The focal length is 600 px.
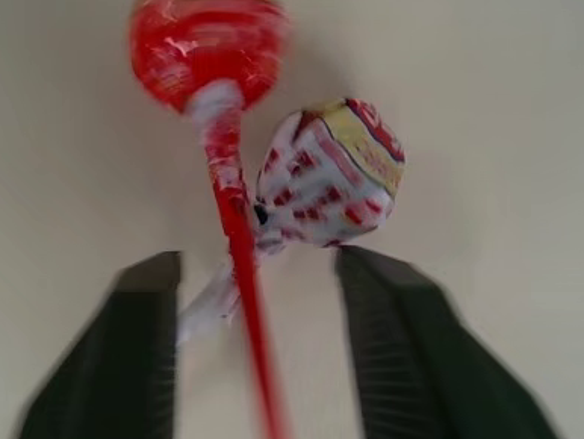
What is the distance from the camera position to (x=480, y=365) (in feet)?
0.232

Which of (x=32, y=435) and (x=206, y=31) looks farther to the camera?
(x=206, y=31)

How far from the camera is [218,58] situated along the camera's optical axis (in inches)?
3.83

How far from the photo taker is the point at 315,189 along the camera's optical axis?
99 mm

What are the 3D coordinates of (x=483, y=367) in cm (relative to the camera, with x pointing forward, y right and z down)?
(7.1, 2.2, 1.7)

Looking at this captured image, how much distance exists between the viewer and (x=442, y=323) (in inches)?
2.94

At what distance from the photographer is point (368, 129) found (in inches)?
3.95

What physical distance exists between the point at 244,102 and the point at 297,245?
26 millimetres

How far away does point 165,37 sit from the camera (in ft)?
0.314

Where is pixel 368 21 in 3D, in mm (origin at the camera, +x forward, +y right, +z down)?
(113, 14, -37)

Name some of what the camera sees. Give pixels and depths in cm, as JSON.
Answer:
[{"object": "red lollipop", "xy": [206, 31], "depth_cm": 9.5}, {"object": "gold-and-white wrapped lollipop", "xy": [332, 171], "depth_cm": 9.9}]

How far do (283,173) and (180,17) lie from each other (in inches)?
1.18

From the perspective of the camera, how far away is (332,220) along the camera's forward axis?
10.0cm

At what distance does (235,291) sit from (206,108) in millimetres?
32

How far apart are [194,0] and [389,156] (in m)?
0.041

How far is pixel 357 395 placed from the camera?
3.54 inches

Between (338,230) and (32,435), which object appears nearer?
(32,435)
